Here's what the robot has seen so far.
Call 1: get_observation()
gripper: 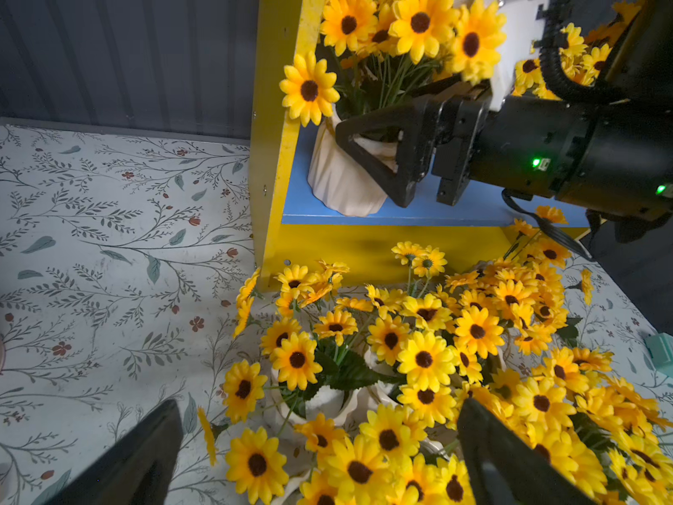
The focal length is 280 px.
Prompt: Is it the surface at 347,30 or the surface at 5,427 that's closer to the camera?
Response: the surface at 347,30

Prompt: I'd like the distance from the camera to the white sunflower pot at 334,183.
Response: 26.8 centimeters

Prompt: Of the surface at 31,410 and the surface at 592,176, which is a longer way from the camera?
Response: the surface at 31,410

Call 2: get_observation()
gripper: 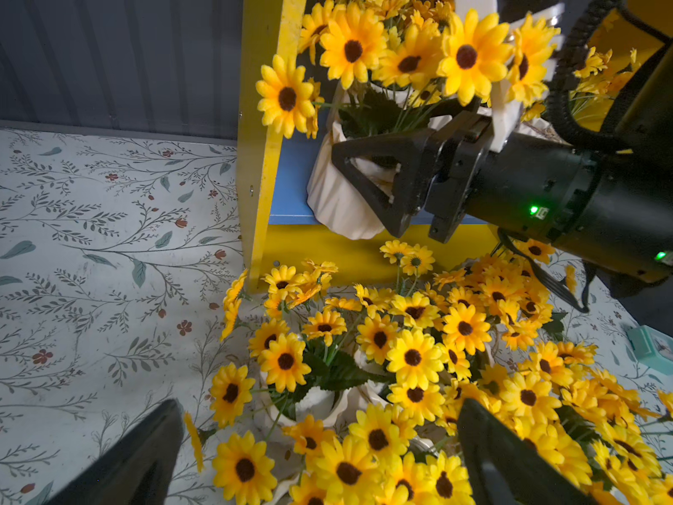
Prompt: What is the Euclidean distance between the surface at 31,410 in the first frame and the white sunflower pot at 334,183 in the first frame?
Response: 33.7 centimeters

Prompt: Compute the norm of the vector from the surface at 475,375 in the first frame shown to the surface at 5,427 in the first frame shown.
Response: 40.9 centimeters

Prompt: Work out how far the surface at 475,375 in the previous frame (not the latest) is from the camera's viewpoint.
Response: 25.0 centimeters

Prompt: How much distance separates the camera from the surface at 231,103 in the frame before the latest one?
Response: 51.0 centimeters

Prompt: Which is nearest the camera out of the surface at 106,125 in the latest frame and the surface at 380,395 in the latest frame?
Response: the surface at 380,395 in the latest frame

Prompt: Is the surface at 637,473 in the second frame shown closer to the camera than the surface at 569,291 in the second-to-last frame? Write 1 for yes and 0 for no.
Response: 1

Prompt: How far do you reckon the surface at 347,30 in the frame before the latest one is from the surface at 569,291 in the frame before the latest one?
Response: 62.1 centimeters

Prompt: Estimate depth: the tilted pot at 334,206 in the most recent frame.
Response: 26.0 centimeters

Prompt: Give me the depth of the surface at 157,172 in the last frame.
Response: 43.0 centimeters

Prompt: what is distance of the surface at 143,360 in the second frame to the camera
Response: 28.5 centimeters

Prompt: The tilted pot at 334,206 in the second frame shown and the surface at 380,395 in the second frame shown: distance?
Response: 17.6 centimeters

